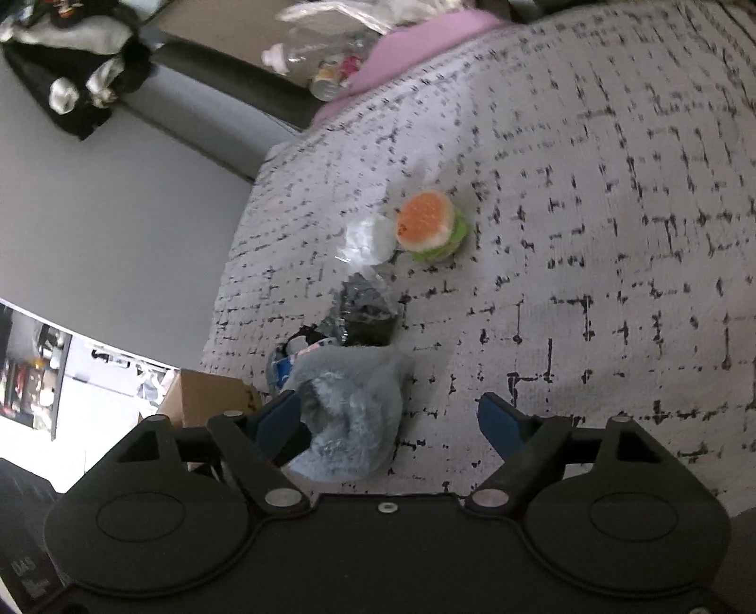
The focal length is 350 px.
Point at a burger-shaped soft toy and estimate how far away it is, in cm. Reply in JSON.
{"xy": [431, 226], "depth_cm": 24.1}
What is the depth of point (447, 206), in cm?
24.1
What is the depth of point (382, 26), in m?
0.435
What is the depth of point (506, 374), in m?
0.188
